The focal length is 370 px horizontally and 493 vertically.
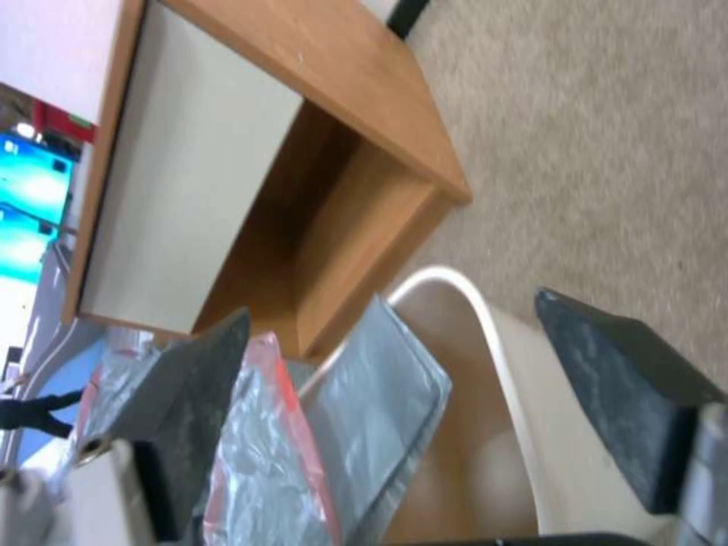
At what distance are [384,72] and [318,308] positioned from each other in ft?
1.089

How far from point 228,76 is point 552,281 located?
1.297ft

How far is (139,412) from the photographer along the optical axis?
0.080m

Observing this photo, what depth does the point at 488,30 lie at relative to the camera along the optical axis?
1.946ft

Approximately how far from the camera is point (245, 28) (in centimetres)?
35.5

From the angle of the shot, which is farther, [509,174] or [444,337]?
[509,174]

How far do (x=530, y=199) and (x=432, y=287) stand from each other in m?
0.334

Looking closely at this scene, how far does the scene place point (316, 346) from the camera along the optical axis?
726mm

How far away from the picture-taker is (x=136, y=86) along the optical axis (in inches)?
13.59

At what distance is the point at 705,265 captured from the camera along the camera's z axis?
0.332 m

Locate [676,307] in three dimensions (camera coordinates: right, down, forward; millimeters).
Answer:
(290, 22, 343)

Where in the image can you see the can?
(485, 396)

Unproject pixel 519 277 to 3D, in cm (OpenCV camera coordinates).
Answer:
(19.7, 0.2, 47.5)

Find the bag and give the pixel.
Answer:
[378, 425]

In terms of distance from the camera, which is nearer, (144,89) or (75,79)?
(144,89)

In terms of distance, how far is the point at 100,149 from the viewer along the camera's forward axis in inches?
14.07

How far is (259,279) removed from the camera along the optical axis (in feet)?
2.437

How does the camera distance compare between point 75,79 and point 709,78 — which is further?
point 75,79

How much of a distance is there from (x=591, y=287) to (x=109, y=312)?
2.028 feet
